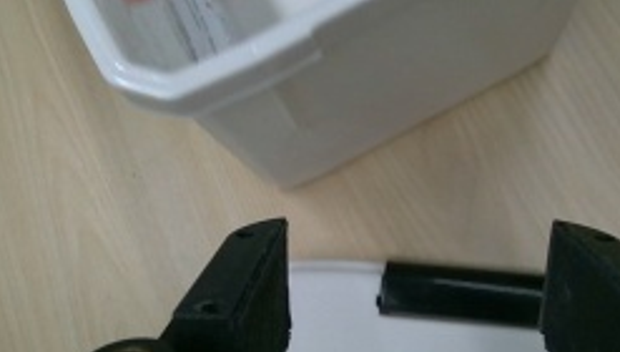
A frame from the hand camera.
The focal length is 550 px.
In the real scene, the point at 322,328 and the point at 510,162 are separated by 12 centimetres, point to point.
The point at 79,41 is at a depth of 32 centimetres.
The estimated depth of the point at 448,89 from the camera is 24 centimetres.
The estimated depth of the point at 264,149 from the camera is 21 centimetres.
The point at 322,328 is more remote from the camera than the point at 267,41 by 8 centimetres.
